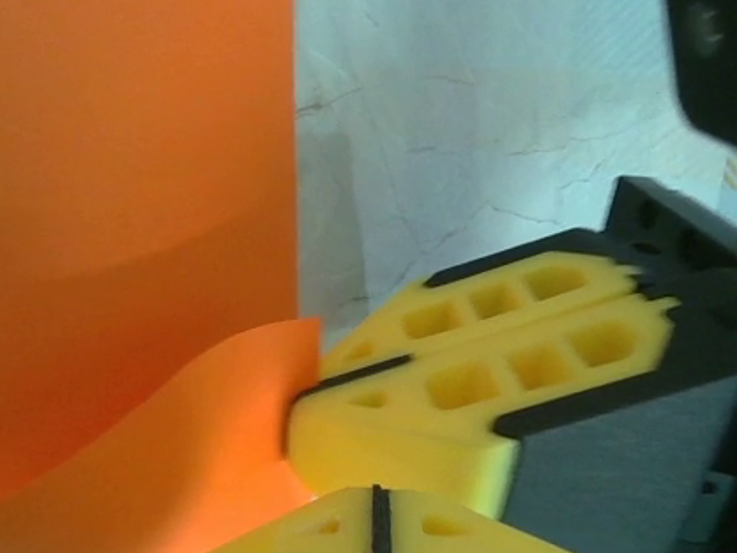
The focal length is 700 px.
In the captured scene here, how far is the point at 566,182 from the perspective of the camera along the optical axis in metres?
0.253

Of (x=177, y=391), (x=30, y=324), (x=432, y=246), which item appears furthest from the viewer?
(x=432, y=246)

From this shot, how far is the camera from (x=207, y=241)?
118 millimetres

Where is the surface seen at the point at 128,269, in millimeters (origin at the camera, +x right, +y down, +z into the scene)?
(-37, -1, 106)

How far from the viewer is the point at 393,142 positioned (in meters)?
0.156

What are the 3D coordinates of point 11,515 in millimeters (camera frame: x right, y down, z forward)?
(-51, 34, 99)

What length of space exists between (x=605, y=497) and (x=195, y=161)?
0.082 metres

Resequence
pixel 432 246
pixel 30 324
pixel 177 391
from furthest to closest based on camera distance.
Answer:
pixel 432 246 → pixel 177 391 → pixel 30 324

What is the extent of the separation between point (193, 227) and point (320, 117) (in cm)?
3.6

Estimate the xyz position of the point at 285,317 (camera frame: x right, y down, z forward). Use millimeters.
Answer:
(-16, 8, 138)

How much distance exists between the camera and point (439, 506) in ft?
0.273

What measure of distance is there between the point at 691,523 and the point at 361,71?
0.338 ft

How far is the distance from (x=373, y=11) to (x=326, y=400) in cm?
7.9

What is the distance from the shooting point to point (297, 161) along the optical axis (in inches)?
5.17

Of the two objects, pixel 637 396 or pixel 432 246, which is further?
pixel 432 246

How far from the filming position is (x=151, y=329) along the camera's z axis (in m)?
0.112

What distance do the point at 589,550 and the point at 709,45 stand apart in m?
0.088

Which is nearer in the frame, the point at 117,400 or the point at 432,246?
the point at 117,400

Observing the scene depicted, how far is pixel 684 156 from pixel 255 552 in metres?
0.397

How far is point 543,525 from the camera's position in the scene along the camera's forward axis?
4.06 inches

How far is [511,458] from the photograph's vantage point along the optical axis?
0.316 feet

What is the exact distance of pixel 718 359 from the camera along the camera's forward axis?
3.96 inches

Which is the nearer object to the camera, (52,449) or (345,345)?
(52,449)
